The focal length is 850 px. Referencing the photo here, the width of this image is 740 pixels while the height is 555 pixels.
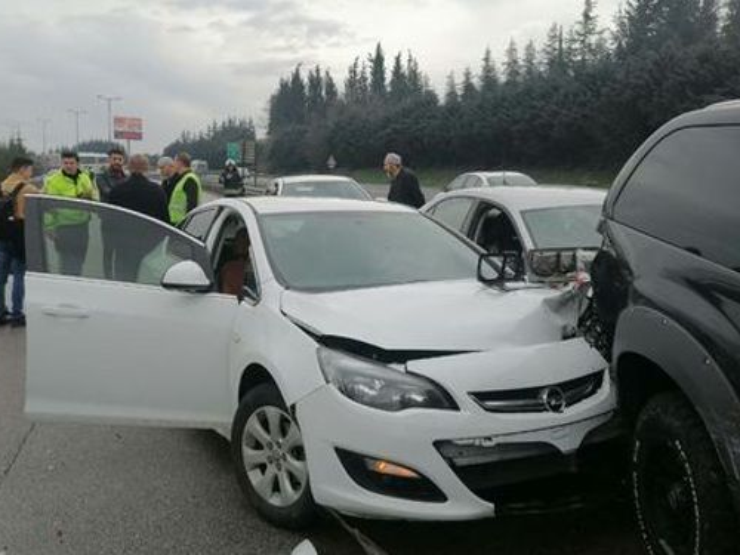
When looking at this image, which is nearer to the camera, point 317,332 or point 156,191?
point 317,332

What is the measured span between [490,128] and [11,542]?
65719mm

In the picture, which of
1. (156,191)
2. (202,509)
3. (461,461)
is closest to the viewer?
(461,461)

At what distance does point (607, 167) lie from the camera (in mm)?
53344

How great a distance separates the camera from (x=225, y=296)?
4.59 meters

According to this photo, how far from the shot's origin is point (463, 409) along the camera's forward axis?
3.40 metres

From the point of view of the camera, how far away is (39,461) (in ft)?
16.7

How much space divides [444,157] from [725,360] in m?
75.0

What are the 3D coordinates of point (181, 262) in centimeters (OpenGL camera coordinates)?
(-104, 8, -468)

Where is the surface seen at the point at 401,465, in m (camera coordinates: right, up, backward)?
(0.13, -0.75, -3.39)

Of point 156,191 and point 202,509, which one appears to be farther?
point 156,191

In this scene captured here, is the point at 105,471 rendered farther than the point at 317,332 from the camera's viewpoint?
Yes

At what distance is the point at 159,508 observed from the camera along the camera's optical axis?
4.36 m

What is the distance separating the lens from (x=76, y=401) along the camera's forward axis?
464cm

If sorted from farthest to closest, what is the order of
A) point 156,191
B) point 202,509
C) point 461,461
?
point 156,191 → point 202,509 → point 461,461

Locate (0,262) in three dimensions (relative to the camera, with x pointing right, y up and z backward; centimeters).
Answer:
(-415, 17, -957)

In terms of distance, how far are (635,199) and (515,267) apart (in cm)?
145

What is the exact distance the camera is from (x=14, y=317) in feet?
32.2

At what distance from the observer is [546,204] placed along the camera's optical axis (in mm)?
7000

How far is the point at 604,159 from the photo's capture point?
53.9 meters

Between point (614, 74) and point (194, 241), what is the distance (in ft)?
174

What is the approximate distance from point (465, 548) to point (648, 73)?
157 ft

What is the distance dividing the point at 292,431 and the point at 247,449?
1.43ft
